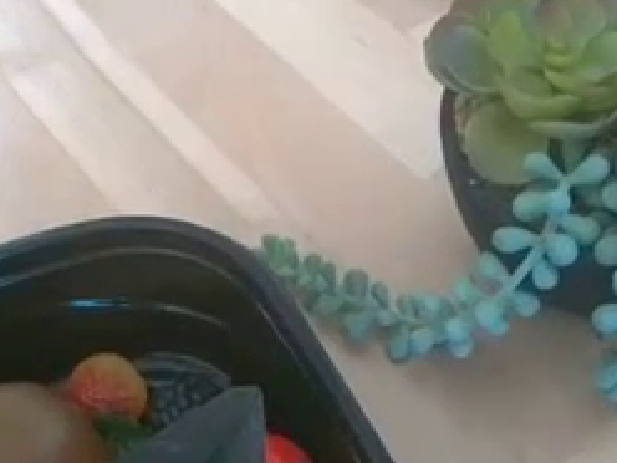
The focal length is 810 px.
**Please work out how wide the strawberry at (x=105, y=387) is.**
It measures about 2.2 cm.

